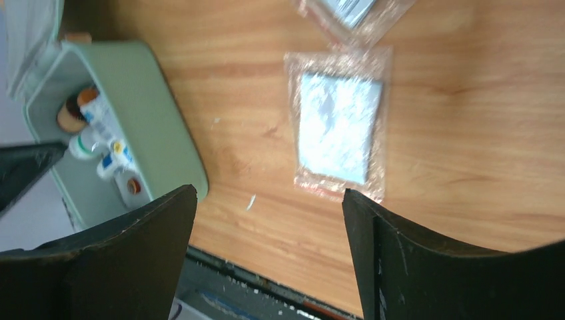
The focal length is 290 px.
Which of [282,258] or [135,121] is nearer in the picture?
[135,121]

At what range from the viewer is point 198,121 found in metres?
0.348

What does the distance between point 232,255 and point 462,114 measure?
1.086 ft

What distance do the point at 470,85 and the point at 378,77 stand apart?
0.201ft

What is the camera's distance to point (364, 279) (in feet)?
0.361

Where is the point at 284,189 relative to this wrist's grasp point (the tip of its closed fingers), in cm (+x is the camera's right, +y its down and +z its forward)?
(1.2, 1.5, 16.1)

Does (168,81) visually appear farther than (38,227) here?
No

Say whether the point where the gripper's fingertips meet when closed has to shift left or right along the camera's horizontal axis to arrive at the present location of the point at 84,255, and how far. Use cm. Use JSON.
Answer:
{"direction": "left", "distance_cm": 3.9}

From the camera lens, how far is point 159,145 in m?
0.324

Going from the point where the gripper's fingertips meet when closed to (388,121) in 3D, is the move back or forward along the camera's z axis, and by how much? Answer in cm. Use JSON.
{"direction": "forward", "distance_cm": 7.8}

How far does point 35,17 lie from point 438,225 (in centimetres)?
44.8

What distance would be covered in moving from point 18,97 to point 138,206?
0.754 ft

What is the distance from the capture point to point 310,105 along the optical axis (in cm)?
25.4

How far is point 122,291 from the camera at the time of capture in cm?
8.1

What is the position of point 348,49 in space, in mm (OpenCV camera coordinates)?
(54, -85, 223)

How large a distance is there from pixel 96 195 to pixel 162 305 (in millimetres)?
462

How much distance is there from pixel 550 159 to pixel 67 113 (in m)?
0.549

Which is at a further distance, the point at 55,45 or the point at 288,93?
the point at 55,45

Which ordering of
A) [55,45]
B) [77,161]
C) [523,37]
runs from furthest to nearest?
[77,161], [55,45], [523,37]

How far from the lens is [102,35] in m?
0.393

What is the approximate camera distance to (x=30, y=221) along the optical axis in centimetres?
67.2

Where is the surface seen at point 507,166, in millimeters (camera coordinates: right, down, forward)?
(157, 6, 195)

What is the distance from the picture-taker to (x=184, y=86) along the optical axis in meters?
0.340

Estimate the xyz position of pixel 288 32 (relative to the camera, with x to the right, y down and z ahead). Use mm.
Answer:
(8, -109, 247)

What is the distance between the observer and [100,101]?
34.7cm

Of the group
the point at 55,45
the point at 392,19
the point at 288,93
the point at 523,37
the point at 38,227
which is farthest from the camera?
the point at 38,227

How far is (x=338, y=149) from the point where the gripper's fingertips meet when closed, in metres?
0.122
